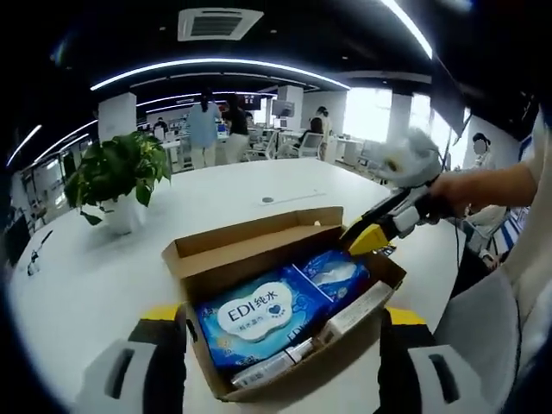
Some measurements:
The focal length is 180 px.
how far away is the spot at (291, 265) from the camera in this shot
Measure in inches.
11 in
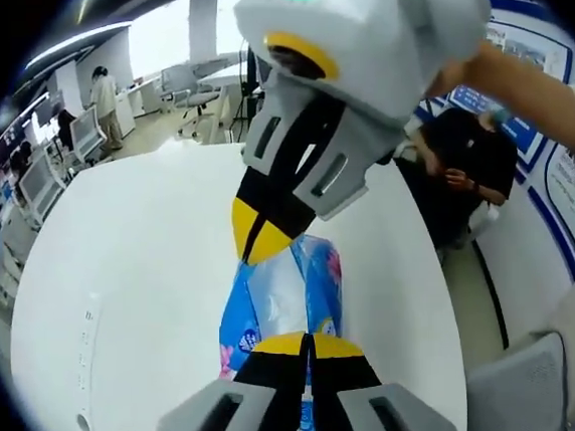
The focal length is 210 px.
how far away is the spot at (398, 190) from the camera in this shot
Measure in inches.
16 in
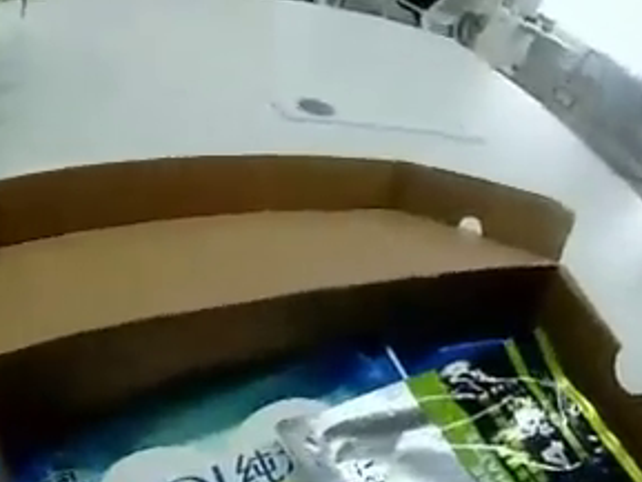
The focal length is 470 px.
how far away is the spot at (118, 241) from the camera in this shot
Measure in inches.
9 in
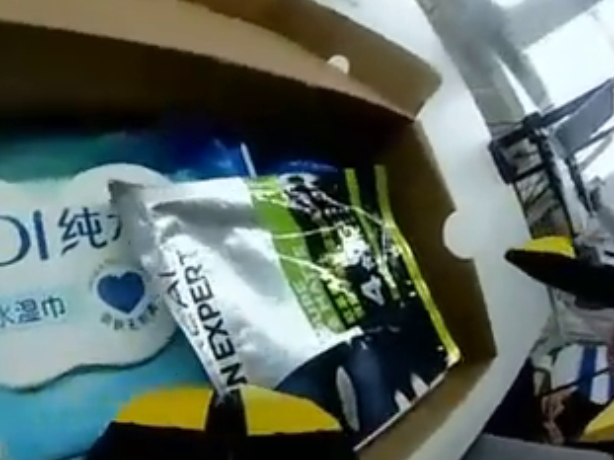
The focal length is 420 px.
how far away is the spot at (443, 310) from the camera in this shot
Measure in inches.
9 in
